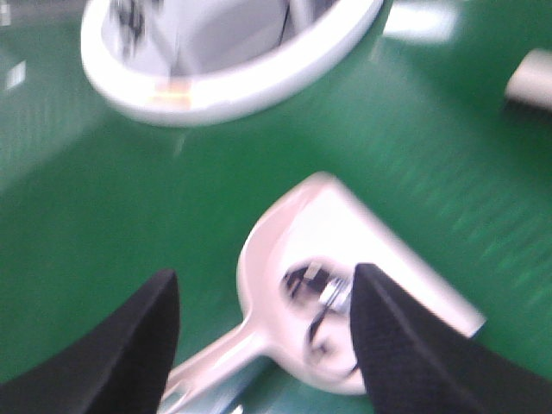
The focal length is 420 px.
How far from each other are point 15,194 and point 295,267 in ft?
1.59

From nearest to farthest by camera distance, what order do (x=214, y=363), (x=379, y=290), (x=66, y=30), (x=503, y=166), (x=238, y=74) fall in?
1. (x=379, y=290)
2. (x=214, y=363)
3. (x=503, y=166)
4. (x=238, y=74)
5. (x=66, y=30)

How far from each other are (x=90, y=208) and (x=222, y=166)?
7.96 inches

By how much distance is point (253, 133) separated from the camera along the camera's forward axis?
0.61 metres

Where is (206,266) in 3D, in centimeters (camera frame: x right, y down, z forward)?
(-6.7, 9.3, 51.3)

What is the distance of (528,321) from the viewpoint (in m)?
0.39

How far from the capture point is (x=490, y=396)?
60 mm

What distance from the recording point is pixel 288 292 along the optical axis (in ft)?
1.51

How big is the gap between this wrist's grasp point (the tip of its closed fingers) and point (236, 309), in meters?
0.37

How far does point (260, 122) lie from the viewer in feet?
2.03

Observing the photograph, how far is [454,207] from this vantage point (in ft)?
1.53

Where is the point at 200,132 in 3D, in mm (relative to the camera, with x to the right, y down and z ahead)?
(-93, -85, 642)

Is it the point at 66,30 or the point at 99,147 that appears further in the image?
the point at 66,30

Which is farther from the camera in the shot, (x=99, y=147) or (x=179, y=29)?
(x=179, y=29)

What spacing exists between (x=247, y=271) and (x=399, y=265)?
0.16 meters

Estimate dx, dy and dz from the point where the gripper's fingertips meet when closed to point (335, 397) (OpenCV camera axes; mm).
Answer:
(68, 165, 281)

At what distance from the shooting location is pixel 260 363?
17.00 inches

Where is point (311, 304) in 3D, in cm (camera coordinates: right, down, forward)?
(5.2, 12.2, 44.9)

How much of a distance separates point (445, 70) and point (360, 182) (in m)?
0.21

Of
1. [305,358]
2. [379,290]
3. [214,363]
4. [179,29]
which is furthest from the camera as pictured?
[179,29]

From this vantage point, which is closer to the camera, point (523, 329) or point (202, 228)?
point (523, 329)

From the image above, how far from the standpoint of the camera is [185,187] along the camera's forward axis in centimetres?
59.2

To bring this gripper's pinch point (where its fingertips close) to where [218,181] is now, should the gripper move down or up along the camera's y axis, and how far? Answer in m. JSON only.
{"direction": "up", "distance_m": 0.040}

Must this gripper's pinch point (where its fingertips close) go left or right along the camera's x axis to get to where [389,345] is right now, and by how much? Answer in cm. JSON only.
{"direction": "right", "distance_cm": 2.7}

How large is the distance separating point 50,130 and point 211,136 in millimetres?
320

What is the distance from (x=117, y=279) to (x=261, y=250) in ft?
0.64

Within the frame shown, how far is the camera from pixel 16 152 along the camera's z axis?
74.6 centimetres
